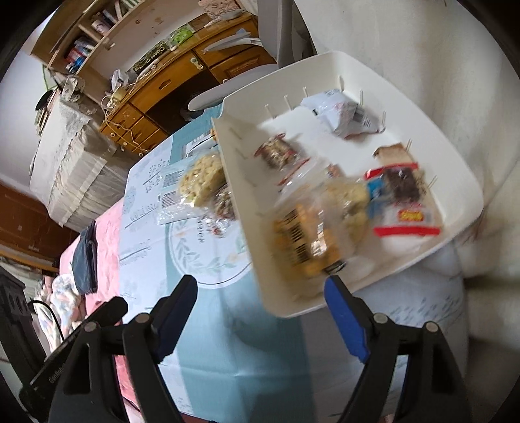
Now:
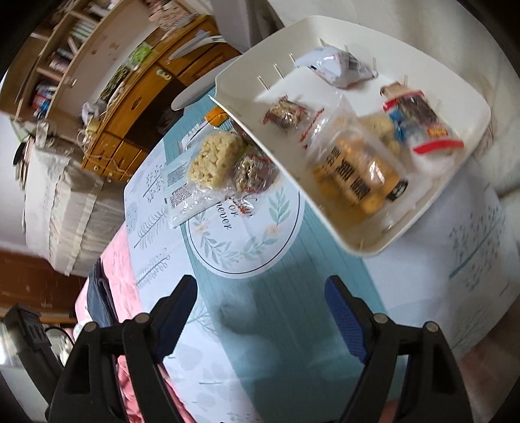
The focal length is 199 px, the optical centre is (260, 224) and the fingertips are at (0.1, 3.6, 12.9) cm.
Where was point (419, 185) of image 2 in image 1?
[360, 269]
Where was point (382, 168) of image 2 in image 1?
[327, 243]
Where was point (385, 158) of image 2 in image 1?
[334, 234]
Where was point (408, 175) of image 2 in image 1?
[352, 257]
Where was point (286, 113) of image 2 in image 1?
[275, 153]
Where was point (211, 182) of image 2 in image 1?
[194, 201]
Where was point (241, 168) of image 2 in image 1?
[221, 196]
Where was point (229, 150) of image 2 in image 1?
[216, 175]
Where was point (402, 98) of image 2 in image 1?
[389, 170]
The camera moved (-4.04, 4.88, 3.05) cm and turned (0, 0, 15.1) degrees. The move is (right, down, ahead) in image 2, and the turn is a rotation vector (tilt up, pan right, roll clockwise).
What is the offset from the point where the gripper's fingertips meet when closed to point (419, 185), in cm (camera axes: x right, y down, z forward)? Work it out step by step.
Match in image 1: (360, 269)
Lens distortion: too large to triangulate
Depth ≈ 12.7 cm
Right of the camera ≈ 13.5 cm
Down from the camera ≈ -3.2 cm
Offset = (right, down, depth) - fingertips = (13.5, -3.2, 12.7) - (0.1, 3.6, 12.9) = (13.4, -6.8, -0.2) cm
Is that point where the fingertips would close? no
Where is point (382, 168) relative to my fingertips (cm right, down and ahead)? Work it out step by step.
Match in image 1: (327, 243)
Lens distortion: too large to triangulate
Depth ≈ 14.3 cm
Right of the camera ≈ 10.4 cm
Down from the camera ≈ -4.7 cm
Offset = (right, down, depth) - fingertips = (10.4, -4.7, 14.3) - (0.1, 3.6, 12.9) = (10.3, -8.3, 1.4) cm
Is that point where the fingertips would close? no
